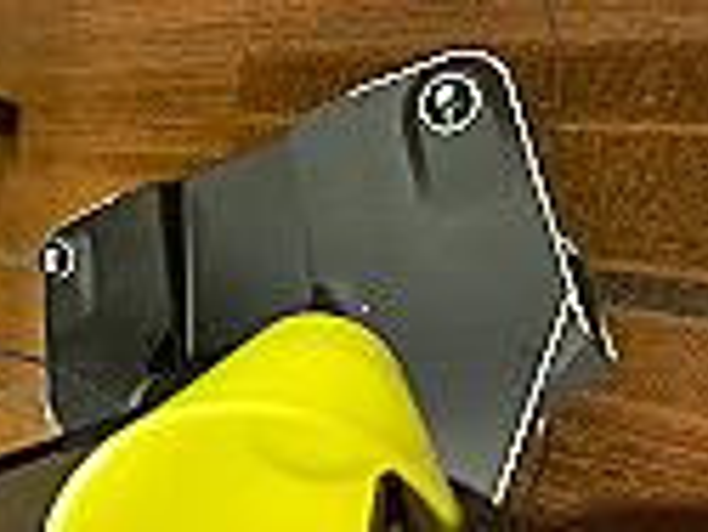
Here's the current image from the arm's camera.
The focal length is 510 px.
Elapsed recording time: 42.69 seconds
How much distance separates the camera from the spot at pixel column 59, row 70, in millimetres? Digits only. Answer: 1069
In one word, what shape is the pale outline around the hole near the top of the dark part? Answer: Circular
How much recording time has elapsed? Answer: 42.69 seconds
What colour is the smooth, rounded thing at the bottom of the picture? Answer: Bright yellow
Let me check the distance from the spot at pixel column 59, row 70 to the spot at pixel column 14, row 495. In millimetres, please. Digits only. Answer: 1067
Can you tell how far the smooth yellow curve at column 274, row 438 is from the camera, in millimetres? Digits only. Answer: 139
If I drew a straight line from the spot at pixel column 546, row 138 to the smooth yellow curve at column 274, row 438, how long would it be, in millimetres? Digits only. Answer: 652
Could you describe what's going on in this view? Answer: A dark grey, angular piece with pale edges and a couple of ringed holes sits over a brown wood-grain surface. A bright yellow curved part covers its lower portion, and a thin dark wire comes in from the left.
